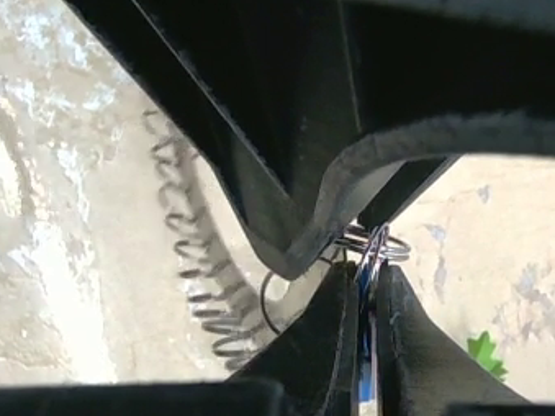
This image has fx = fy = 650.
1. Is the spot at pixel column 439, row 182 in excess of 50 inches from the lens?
No.
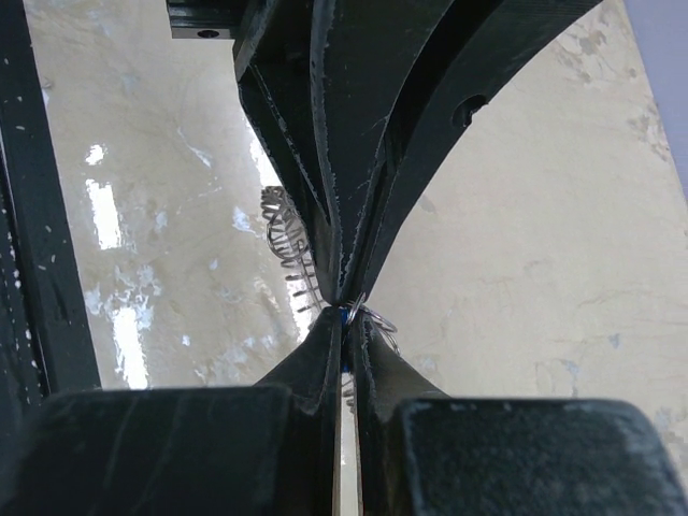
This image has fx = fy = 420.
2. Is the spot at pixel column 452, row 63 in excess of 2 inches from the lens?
Yes.
